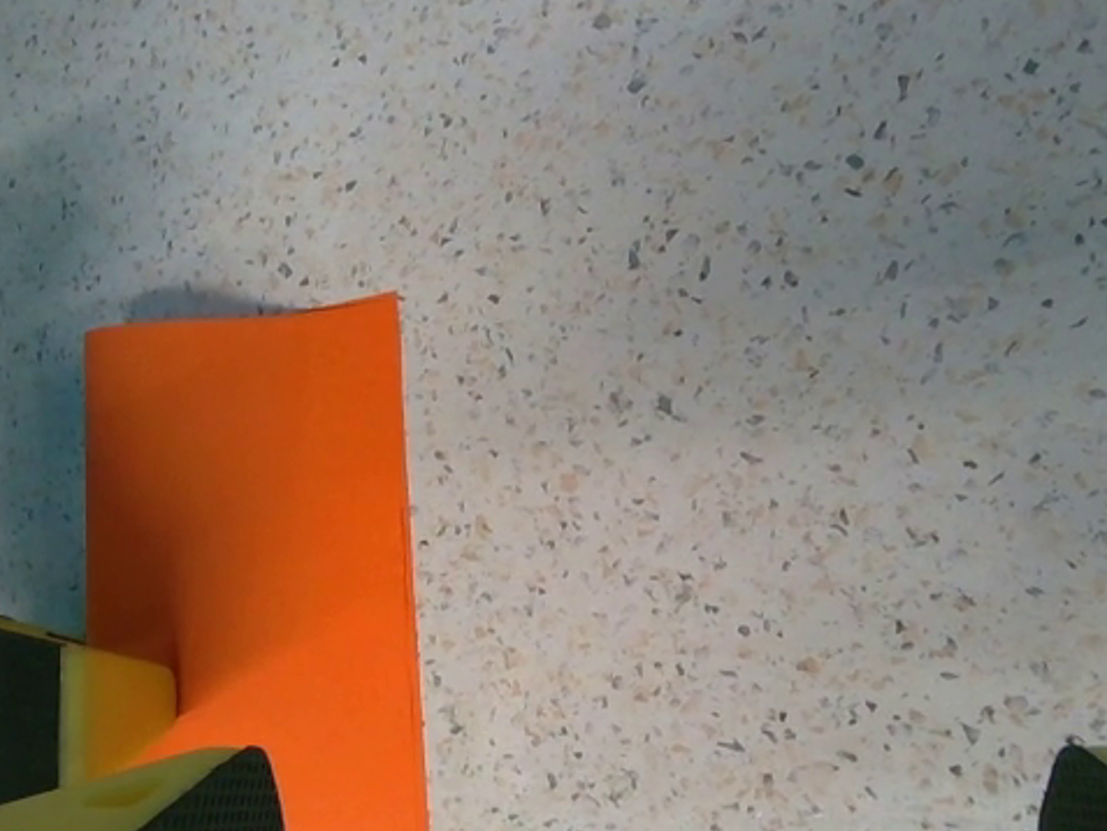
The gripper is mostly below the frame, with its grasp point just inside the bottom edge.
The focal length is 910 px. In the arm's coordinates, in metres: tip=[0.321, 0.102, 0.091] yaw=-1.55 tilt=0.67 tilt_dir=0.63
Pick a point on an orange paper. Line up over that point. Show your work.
Orange paper: pixel (249, 516)
Going straight down, the gripper lands at: (842, 672)
Offset right in the picture ≈ -0.146 m
Offset up in the picture ≈ 0.029 m
Picture right, in the arm's axes = (cos(yaw), sin(yaw)) = (cos(-1.55), sin(-1.55)) = (0.021, -1.000)
Picture up, in the arm's axes = (-sin(yaw), cos(yaw)) = (1.000, 0.021)
Move = offset right × picture right + offset up × picture up = -0.146 × (0.021, -1.000) + 0.029 × (1.000, 0.021) = (0.026, 0.147) m
Target = tip + move = (0.321, 0.102) + (0.026, 0.147) = (0.347, 0.249) m
Length of the move = √(0.026² + 0.147²) = 0.149 m
Lined up before moving (within 0.02 m)? 0.149 ≥ 0.02, so no
